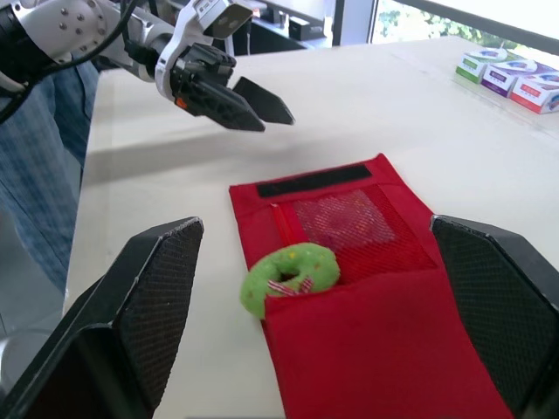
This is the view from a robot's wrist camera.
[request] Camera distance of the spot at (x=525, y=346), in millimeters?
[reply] 63
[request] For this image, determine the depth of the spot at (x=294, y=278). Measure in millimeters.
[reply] 254
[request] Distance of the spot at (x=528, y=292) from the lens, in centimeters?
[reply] 6.1
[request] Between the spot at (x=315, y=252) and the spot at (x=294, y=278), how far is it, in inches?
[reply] 1.0
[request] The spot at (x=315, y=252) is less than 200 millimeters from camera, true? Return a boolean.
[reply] False
